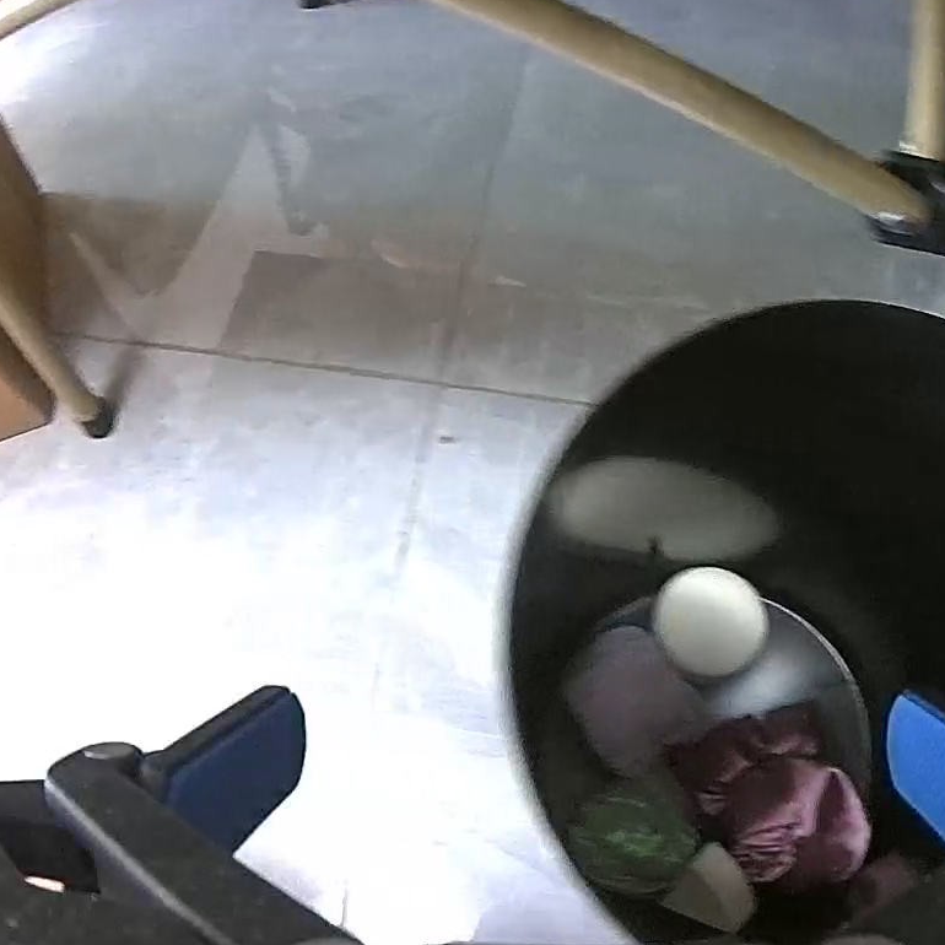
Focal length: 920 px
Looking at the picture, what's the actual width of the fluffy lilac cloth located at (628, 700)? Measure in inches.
Best guess: 2.1 inches.
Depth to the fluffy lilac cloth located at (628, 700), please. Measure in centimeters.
Maybe 42.0 centimeters.
